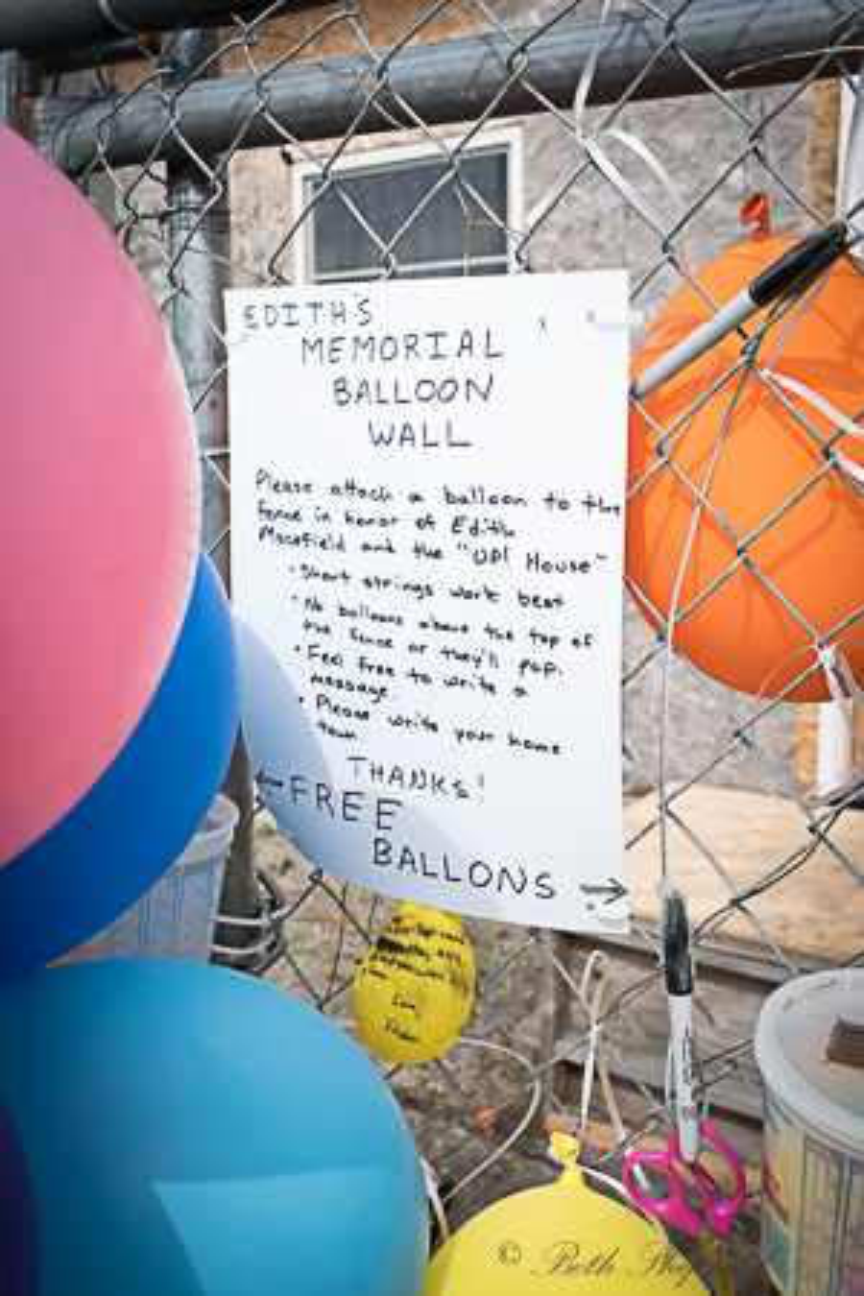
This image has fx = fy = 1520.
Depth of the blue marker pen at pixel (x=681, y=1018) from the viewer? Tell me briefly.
The range from the camera to the blue marker pen at pixel (x=681, y=1018) is 75.1 cm.
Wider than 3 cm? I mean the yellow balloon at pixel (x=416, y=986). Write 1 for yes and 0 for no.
1
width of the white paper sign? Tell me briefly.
The width of the white paper sign is 21.3 cm.
